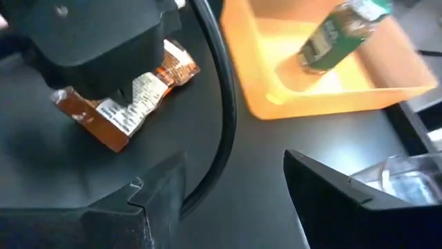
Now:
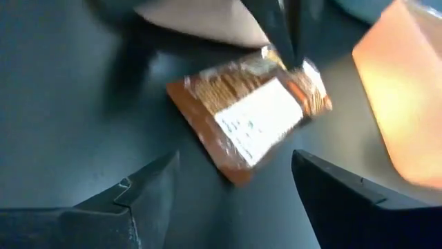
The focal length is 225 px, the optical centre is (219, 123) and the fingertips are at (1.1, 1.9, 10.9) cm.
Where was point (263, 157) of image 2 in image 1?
[137, 126]
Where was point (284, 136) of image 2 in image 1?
[156, 106]
